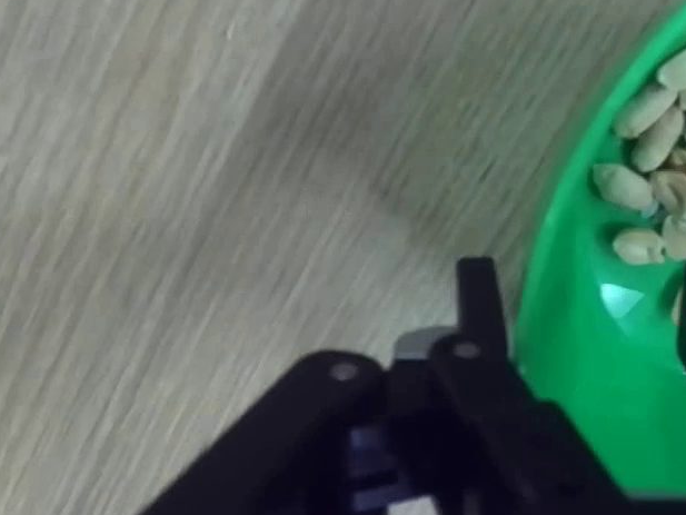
### Along the viewing direction, how far away is point column 563, row 15? (in centimetres) Digits only.
17.2

### Need the farther of point column 454, row 251 and point column 447, row 410 from the camera.
point column 454, row 251

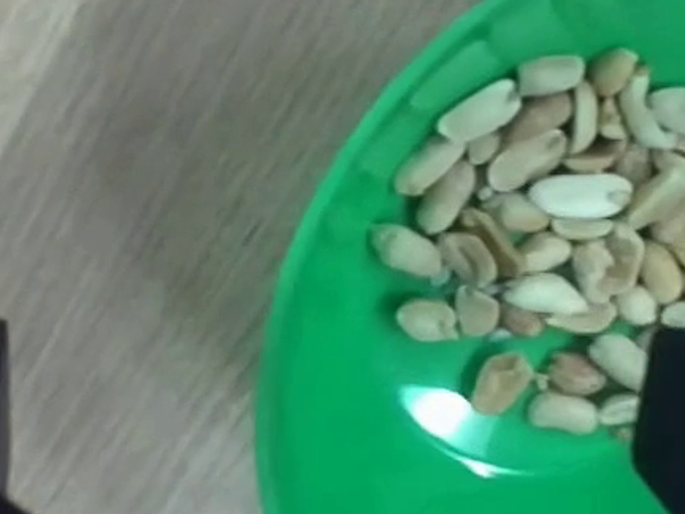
### Along the viewing direction, how far away is point column 484, row 148? (in centimetres) Digits only.
24.2

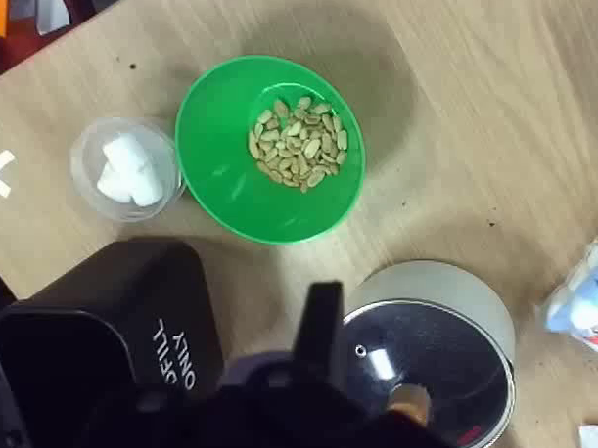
### Along the viewing direction, how far away is the green bowl at column 220, row 141? (in centimetres) Digits only.
62.8

